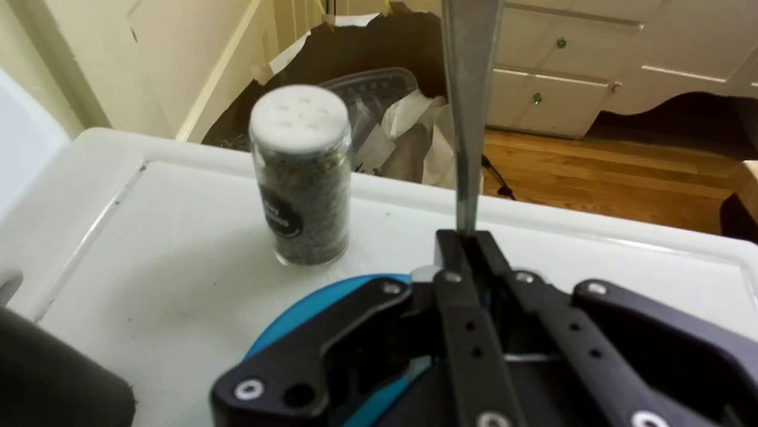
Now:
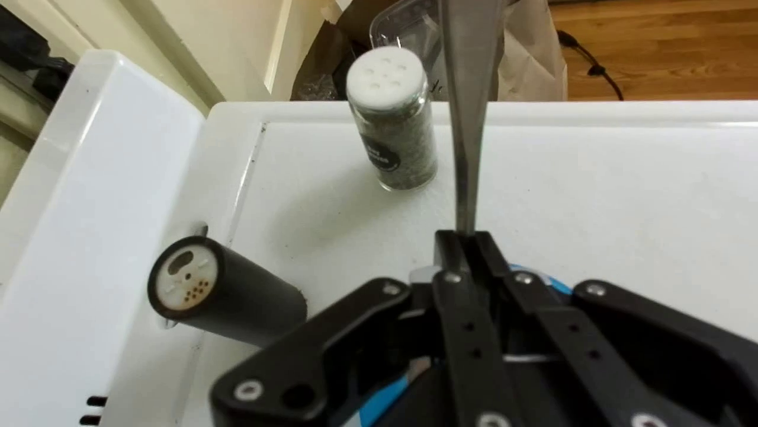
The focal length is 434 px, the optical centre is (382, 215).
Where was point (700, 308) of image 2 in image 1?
out of view
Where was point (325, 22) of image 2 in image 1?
[253, 82]
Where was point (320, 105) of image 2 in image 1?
[219, 152]
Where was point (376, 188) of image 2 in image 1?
[269, 260]
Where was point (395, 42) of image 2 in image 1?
hidden
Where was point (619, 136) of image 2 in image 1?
[546, 241]
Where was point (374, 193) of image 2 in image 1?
[265, 265]
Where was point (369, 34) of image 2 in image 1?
hidden
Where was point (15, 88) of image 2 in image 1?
out of view
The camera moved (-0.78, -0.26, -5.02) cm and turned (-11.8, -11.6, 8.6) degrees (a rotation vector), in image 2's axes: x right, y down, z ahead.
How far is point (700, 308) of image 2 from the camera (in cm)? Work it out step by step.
Same point in image 1: out of view, so can't triangulate
Depth by eye ≈ 23.0 cm
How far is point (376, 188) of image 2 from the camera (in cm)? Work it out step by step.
Same point in image 1: (269, 260)
Lens distortion: small
Corrected for the turn = (269, 260) rotated by (11.8, 11.6, -8.6) degrees = (361, 180)
Shift in x = 361 − 376 = -15 px
Pixels from centre = 361 − 382 = -21 px
Depth = (focal length × move right − pixels from centre × move ahead) / shift = (434 × (-0.78) − (-21) × (-5.02)) / (-15) = (-338.52 − 105.42) / (-15) = -443.94 / (-15) = 29.6 cm
